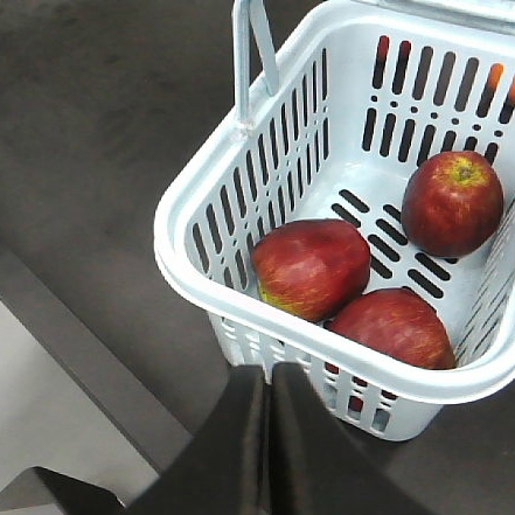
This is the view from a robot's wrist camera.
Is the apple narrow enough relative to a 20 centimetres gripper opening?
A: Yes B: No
A
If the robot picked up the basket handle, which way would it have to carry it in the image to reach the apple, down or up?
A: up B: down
B
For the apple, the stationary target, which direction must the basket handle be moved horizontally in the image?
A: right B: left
A
